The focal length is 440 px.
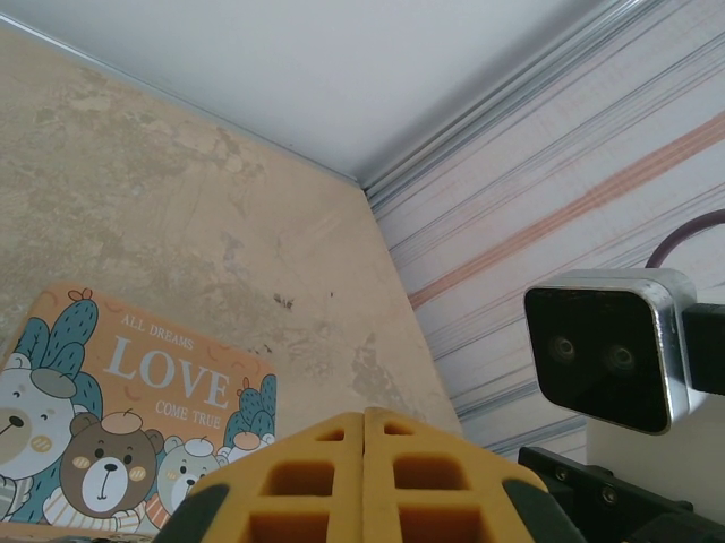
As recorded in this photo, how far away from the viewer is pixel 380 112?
82.8 cm

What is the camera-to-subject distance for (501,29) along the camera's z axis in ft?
2.414

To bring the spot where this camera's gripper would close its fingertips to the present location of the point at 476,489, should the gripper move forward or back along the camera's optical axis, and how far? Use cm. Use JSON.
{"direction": "back", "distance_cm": 3.3}

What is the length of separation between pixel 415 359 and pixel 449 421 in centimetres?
10.8

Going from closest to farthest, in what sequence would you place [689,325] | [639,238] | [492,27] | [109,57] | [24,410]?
[689,325] → [24,410] → [109,57] → [639,238] → [492,27]

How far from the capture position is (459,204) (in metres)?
0.831

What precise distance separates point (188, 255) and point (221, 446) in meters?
0.222

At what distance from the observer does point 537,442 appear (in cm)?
70.0

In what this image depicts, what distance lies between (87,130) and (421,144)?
61.1 cm

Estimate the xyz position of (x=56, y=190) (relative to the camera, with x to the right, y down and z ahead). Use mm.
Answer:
(-256, -66, 371)

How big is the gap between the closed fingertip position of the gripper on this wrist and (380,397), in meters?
0.502

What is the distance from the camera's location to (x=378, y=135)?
2.918 ft

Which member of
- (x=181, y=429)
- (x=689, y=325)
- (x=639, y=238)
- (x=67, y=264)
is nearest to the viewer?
(x=689, y=325)

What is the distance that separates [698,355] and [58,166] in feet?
1.501

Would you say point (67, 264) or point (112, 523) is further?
point (67, 264)

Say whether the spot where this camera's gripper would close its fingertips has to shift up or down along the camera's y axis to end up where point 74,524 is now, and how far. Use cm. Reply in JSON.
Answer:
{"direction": "down", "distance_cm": 8.8}

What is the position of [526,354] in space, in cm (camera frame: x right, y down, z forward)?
(27.8, 14.2, 72.8)

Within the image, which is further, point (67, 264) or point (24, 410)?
point (67, 264)

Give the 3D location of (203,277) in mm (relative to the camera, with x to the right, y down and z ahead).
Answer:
(-157, 9, 449)

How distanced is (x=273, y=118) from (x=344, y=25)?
0.647ft

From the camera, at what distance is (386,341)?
0.661 m

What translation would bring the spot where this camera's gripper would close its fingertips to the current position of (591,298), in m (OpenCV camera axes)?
(0.068, -0.026, 0.036)

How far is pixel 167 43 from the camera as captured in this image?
1.893ft

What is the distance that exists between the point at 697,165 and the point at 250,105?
2.216 ft

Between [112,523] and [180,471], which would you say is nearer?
[112,523]

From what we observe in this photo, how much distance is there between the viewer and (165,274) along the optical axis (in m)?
0.415

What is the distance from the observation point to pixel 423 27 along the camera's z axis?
68.4cm
